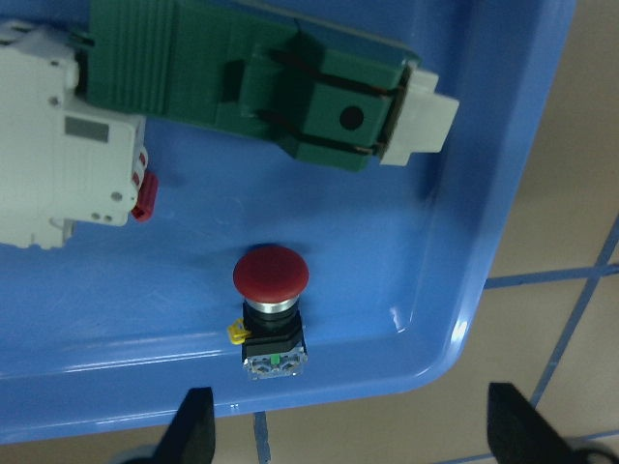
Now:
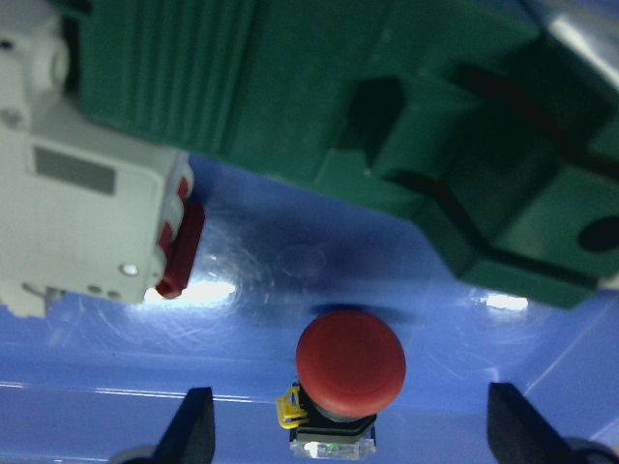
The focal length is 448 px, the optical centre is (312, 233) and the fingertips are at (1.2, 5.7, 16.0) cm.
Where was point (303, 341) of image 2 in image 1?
[236, 268]
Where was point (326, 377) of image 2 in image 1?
[254, 281]
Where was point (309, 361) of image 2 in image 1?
[242, 276]
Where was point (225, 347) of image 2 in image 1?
[186, 300]
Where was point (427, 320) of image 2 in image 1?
[322, 248]
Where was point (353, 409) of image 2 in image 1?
[276, 298]
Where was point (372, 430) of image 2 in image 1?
[302, 340]
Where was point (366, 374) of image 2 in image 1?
[281, 276]
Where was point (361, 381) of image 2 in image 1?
[278, 280]
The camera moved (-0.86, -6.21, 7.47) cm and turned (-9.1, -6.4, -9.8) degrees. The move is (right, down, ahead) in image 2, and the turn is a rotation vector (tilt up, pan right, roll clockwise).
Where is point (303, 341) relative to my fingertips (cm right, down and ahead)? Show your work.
Same point in image 1: (236, 268)
Lens distortion: small
Corrected for the turn = (236, 268) rotated by (9.1, 6.4, 9.8) degrees = (288, 188)
Parallax in y = 188 - 341 = -153 px
Pixels from centre = 188 - 233 = -45 px
Depth = (focal length × move down - pixels from centre × move ahead) / parallax = (448 × (-6.21) - (-45) × 7.47) / (-153) = (-2782.08 - (-336.15)) / (-153) = -2445.93 / (-153) = 16.0 cm
Right of the camera = (x - centre x) × depth / focal length = (303 - 312) × 16.0 / 448 = -0.3 cm
Down from the camera = (y - centre y) × depth / focal length = (341 - 233) × 16.0 / 448 = 3.9 cm
Offset = (right, down, depth) - fingertips = (-0.3, 3.9, 16.0) - (1.2, 5.7, 16.0) = (-1.5, -1.8, 0.0) cm
Between the fingers? no
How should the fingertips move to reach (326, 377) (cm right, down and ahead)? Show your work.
Same point in image 1: (254, 281)
Lens distortion: small
Corrected for the turn = (254, 281) rotated by (9.1, 6.4, 9.8) degrees = (303, 204)
Parallax in y = 204 - 377 = -173 px
Pixels from centre = 204 - 233 = -29 px
Depth = (focal length × move down - pixels from centre × move ahead) / parallax = (448 × (-6.21) - (-29) × 7.47) / (-173) = (-2782.08 - (-216.63)) / (-173) = -2565.45 / (-173) = 14.8 cm
Right of the camera = (x - centre x) × depth / focal length = (326 - 312) × 14.8 / 448 = 0.5 cm
Down from the camera = (y - centre y) × depth / focal length = (377 - 233) × 14.8 / 448 = 4.8 cm
Offset = (right, down, depth) - fingertips = (0.5, 4.8, 14.8) - (1.2, 5.7, 16.0) = (-0.7, -0.9, -1.2) cm
Between the fingers? maybe
